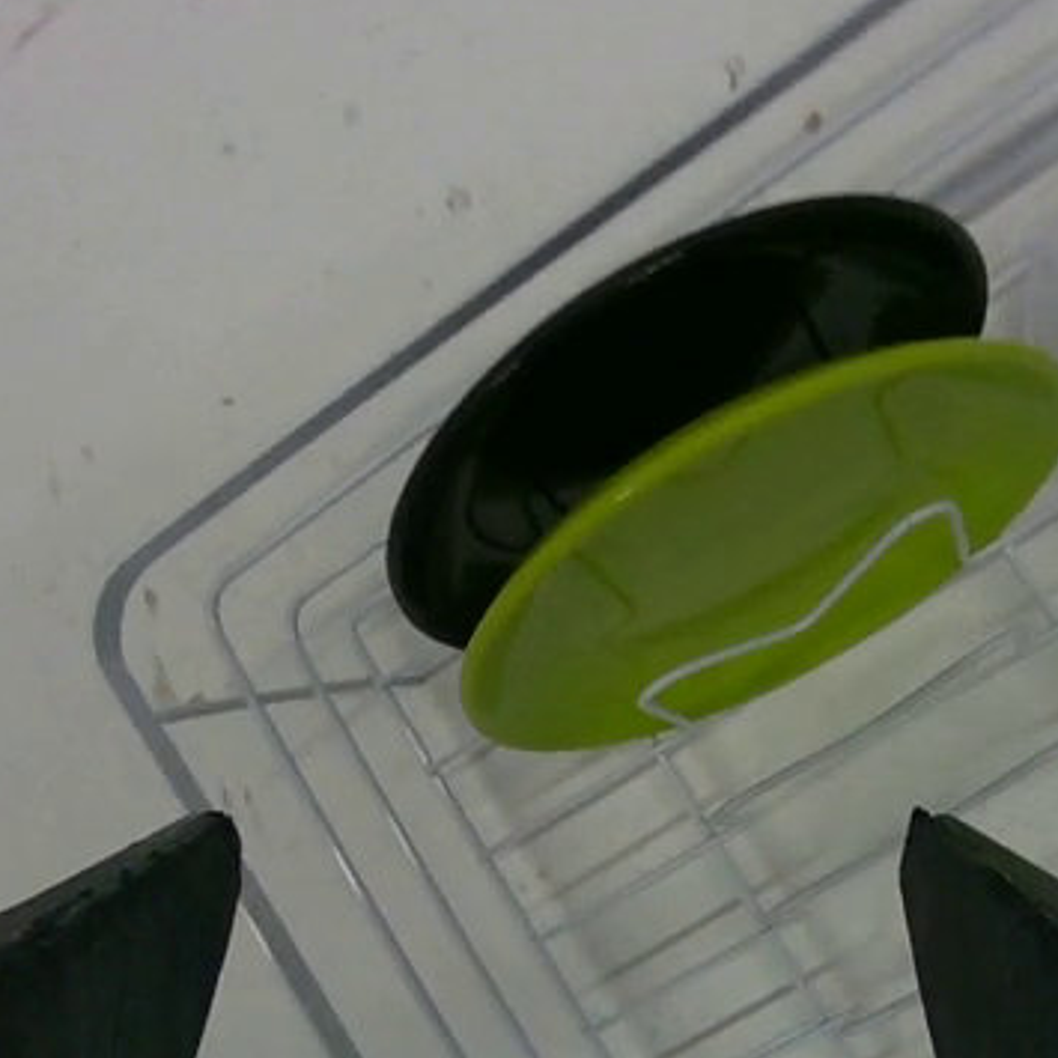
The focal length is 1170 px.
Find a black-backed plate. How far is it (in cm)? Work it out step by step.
Position in the image: (773, 293)
Edges: (389, 549), (942, 214)
Apparent span = √((942 − 389)² + (549 − 214)²) = 647 px
True span ≈ 12.8 cm
Depth = focal length × true span ÷ apparent span = 1170 × 12.8 ÷ 647 = 23.1 cm
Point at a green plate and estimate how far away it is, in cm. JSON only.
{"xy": [773, 531], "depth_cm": 23.2}
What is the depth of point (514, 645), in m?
0.230
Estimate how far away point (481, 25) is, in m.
0.354
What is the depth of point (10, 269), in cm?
39.6
